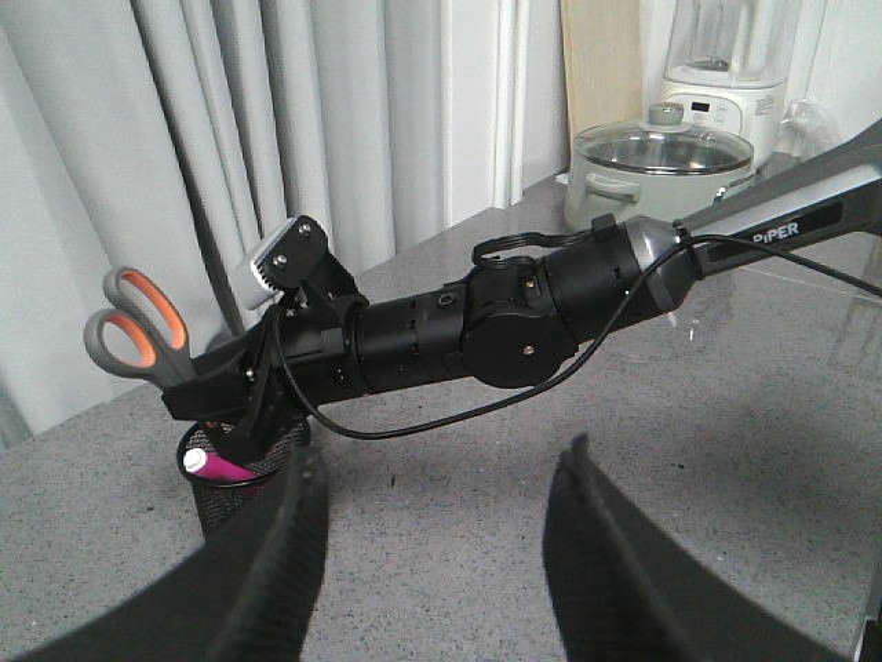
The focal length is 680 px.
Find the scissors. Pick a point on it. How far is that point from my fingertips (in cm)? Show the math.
Where the fingertips would meet: at (439, 496), depth ≈ 11.6 cm
Scissors: at (167, 366), depth ≈ 42.8 cm
Ahead = object depth - fingertip depth = 42.8 - 11.6 = 31.2 cm
Right of the fingertips ≈ -17.2 cm
Down from the fingertips ≈ 0.6 cm
Total distance = sqrt(ahead^2 + right^2 + down^2) = sqrt(31.2^2 + (-17.2)^2 + 0.6^2) = 35.6 cm
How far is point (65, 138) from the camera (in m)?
0.59
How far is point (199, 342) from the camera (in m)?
0.77
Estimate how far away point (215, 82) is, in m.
0.67
